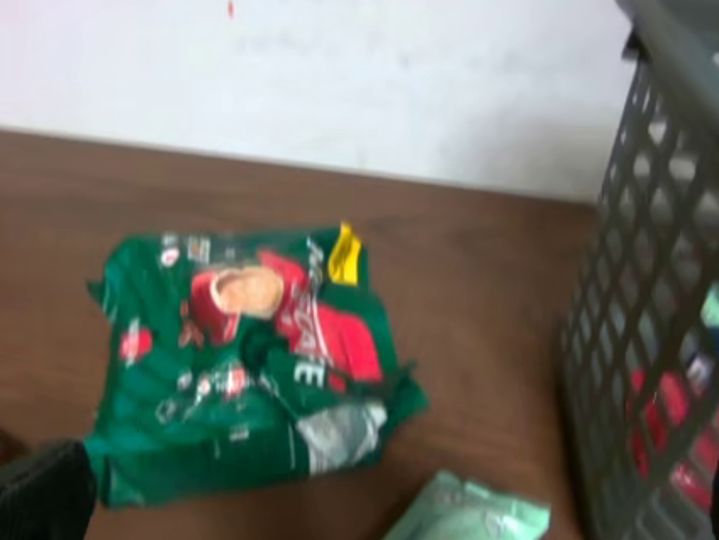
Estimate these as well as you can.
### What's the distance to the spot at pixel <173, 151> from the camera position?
about 66 centimetres

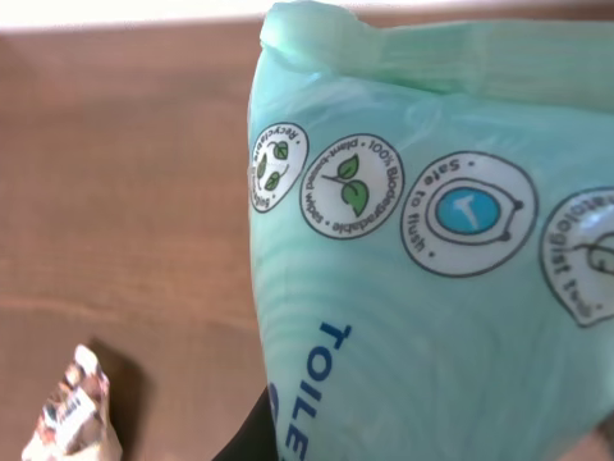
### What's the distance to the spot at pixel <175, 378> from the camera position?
about 37 centimetres

